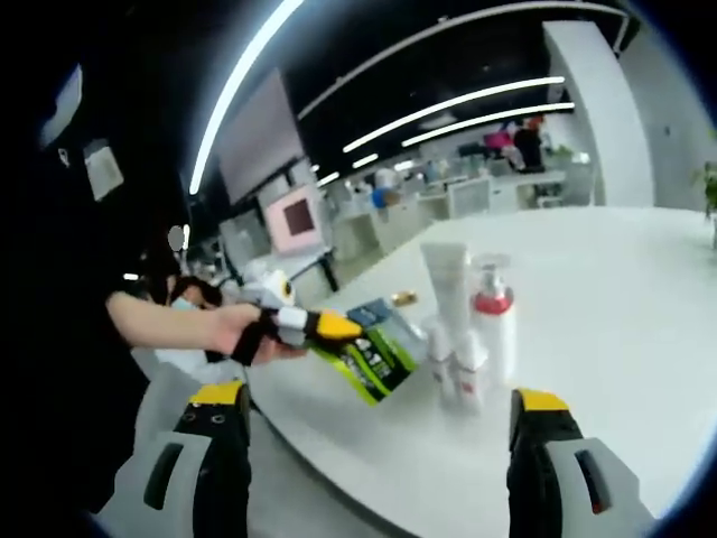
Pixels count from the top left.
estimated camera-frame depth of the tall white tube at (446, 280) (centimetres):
24.1
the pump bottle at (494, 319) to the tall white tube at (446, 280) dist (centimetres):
6.5
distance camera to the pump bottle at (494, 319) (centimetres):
20.9
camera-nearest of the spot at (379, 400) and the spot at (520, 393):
spot at (520, 393)
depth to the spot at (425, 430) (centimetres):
23.5
